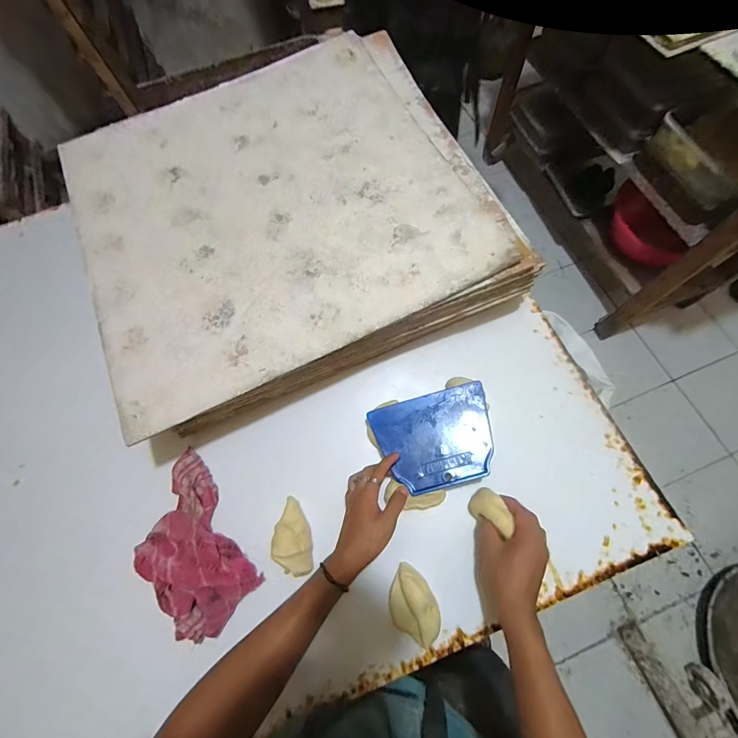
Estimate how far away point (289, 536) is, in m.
0.46
